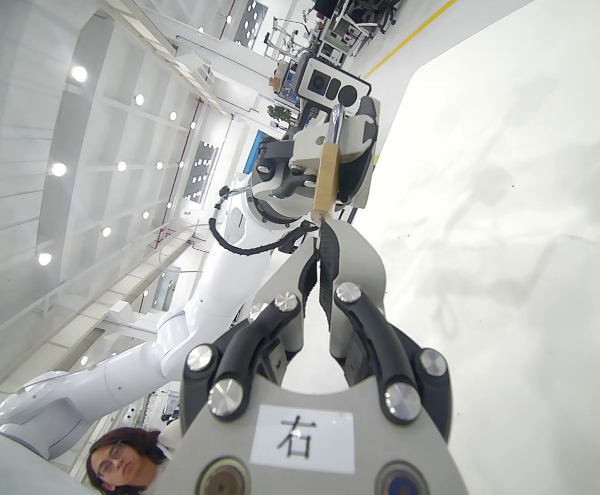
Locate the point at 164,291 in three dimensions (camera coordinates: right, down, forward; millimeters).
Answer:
(-3305, 1055, 5922)

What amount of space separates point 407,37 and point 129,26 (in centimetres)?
391.2

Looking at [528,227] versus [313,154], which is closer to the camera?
[313,154]

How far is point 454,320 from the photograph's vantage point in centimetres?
25.9

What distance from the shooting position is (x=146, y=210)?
17.735 ft

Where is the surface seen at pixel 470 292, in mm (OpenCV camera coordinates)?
(183, 47, 249)

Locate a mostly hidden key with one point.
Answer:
[321, 214]

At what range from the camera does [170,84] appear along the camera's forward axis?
465.1cm

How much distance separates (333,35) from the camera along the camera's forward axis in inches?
139.72

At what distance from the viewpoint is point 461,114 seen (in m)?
0.323

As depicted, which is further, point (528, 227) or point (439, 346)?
point (439, 346)

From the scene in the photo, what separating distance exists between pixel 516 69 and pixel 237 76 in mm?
5551

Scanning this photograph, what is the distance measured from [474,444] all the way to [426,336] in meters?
0.111

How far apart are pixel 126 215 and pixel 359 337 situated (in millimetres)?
5941

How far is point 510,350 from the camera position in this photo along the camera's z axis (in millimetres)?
197

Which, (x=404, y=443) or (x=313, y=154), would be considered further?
(x=313, y=154)

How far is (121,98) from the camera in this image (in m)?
3.641

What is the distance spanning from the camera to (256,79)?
4.586 meters
